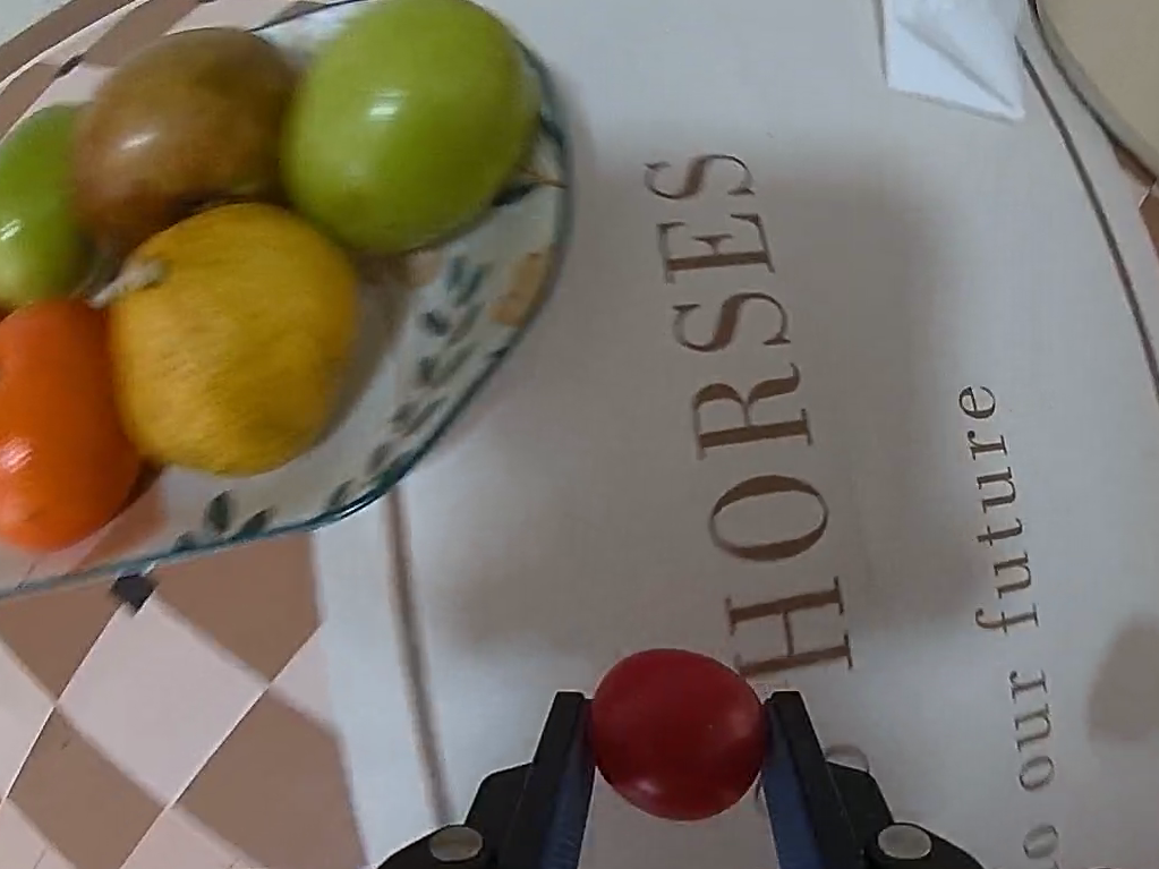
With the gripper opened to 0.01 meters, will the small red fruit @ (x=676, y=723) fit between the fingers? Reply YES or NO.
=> NO
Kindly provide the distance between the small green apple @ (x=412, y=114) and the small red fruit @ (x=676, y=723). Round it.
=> roughly 0.12 meters
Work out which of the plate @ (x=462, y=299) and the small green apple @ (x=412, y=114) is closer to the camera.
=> That would be the small green apple.
